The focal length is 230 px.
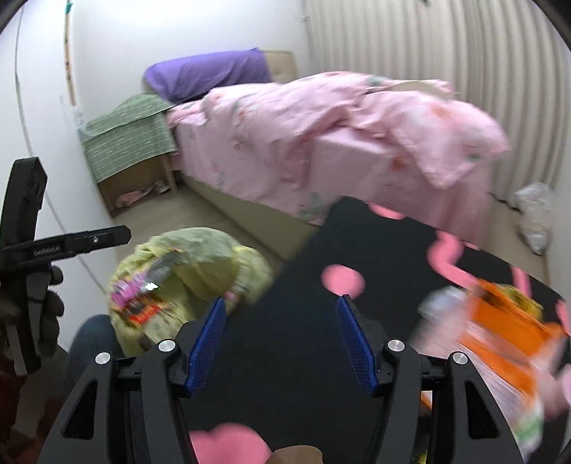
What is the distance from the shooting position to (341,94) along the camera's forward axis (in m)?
0.51

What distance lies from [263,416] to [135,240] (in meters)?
1.42

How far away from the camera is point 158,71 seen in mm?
1300

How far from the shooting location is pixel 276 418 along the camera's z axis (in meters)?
0.14

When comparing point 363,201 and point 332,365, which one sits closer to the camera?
point 332,365

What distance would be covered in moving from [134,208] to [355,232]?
5.867ft

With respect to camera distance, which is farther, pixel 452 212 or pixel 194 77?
pixel 194 77

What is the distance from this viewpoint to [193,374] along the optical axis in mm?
62

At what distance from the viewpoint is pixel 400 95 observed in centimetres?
39.2

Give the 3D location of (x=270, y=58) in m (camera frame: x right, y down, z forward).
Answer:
(-0.135, -1.759, 1.862)

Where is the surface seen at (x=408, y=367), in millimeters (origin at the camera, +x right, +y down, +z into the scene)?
(41, 44, 59)

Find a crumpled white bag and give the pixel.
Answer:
(535,216)

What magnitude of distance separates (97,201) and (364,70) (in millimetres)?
2570

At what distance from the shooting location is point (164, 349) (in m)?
0.07

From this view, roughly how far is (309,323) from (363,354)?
5.76 inches

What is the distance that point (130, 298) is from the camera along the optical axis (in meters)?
0.24

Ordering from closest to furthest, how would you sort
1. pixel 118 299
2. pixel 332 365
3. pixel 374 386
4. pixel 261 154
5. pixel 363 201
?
pixel 374 386 < pixel 332 365 < pixel 118 299 < pixel 363 201 < pixel 261 154

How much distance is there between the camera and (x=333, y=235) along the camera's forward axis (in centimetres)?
31.5

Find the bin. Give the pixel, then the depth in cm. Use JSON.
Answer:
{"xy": [190, 268], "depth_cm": 32.9}

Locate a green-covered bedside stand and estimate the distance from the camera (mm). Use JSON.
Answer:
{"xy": [130, 137], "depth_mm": 1210}
